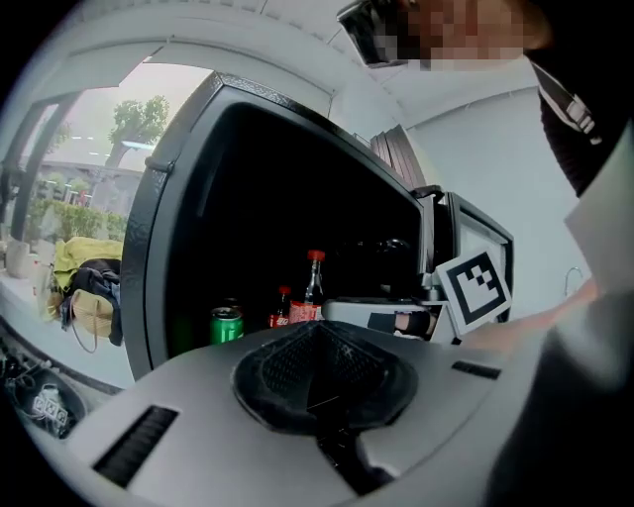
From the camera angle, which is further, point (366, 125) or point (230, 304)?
point (366, 125)

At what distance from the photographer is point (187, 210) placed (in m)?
0.087

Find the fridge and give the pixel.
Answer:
[158,228]

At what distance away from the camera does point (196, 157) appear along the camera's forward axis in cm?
7.4

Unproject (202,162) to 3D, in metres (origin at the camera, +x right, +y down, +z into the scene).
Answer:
(-0.085, -0.065, 0.084)

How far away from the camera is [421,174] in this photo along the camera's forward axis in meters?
0.558

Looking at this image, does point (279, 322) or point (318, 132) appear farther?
point (279, 322)

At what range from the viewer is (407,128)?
1.391 metres

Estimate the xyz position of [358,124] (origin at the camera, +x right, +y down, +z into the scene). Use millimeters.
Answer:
(309, -999, 941)

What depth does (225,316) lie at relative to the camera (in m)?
0.206

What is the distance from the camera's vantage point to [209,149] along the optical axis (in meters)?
0.085

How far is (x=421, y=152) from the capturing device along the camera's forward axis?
0.708 meters

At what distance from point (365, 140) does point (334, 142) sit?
3.434ft

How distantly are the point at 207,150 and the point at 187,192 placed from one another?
3.7 centimetres

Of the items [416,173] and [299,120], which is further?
[416,173]

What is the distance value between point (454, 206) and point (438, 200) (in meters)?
0.031

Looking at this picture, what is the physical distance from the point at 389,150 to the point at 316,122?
0.874 m

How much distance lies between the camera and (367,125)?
0.996 metres
